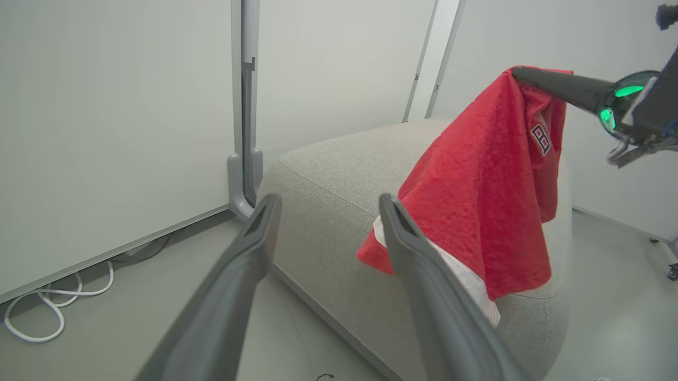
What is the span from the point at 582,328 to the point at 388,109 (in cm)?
110.6

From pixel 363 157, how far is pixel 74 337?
66.7cm

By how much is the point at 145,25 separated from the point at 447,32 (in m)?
1.289

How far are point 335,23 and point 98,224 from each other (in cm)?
84.6

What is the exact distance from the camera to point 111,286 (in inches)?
22.69

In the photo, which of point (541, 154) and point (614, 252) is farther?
point (614, 252)

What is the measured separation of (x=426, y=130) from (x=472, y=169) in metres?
0.579

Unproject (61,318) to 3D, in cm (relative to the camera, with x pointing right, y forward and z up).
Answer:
(-56.7, 48.6, -27.6)

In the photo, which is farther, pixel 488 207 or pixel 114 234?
pixel 114 234

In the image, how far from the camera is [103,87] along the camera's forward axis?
0.453m

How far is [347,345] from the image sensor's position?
21.27 inches

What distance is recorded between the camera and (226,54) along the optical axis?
0.612 meters

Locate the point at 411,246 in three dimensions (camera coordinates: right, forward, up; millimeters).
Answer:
(21, 75, -18)

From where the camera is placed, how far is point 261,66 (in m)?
0.695

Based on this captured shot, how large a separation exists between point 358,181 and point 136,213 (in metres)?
0.532

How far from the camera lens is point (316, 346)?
20.82 inches

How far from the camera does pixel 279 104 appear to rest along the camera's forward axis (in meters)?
0.796

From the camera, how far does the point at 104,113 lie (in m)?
0.471

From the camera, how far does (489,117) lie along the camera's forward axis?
235 mm

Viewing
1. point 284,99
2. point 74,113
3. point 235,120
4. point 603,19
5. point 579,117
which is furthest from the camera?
point 579,117

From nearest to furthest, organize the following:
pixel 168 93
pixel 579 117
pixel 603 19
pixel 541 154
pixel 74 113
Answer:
pixel 541 154
pixel 74 113
pixel 168 93
pixel 603 19
pixel 579 117

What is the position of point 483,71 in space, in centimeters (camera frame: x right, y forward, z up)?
(70.5, 124.4, 54.9)

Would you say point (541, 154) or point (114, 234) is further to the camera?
point (114, 234)
